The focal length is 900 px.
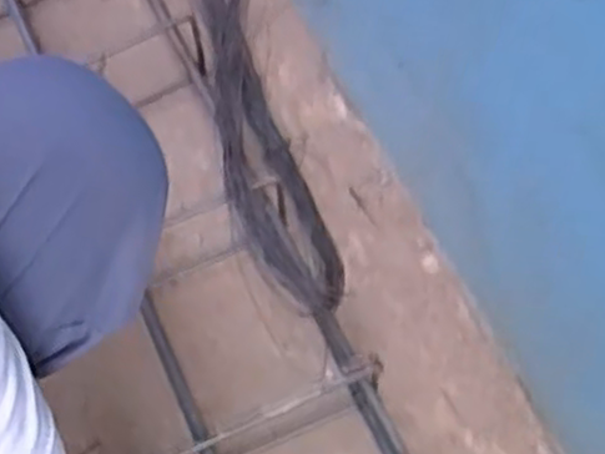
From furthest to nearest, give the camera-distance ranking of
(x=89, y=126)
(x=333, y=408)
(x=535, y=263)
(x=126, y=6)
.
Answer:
(x=126, y=6), (x=333, y=408), (x=535, y=263), (x=89, y=126)

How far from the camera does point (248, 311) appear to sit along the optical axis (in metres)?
0.706

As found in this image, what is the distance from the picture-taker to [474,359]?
26.78 inches

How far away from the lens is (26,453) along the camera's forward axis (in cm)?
37.3

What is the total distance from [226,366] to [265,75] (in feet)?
0.927

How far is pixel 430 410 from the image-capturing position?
0.685 metres

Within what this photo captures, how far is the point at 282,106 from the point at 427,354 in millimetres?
263

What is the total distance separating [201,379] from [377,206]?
0.669 ft

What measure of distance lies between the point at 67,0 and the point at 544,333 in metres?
0.535

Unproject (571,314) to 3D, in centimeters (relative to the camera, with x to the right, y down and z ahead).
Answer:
(16.7, 5.5, 58.1)

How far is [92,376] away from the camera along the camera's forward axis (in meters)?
0.680

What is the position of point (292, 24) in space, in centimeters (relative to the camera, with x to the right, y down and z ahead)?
(-1.0, -18.6, 84.2)

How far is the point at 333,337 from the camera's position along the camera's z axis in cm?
61.9

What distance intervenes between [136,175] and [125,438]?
0.299 meters

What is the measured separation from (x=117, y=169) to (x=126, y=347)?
28.3 cm

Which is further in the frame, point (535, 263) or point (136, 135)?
point (535, 263)

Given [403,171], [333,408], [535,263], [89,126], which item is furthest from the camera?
[403,171]

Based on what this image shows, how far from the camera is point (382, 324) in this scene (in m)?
0.706

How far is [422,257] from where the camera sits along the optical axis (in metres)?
0.753

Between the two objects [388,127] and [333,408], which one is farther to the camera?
[388,127]

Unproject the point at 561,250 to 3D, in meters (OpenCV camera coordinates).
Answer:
(0.158, 0.015, 0.573)

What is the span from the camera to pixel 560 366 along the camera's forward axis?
0.615 metres
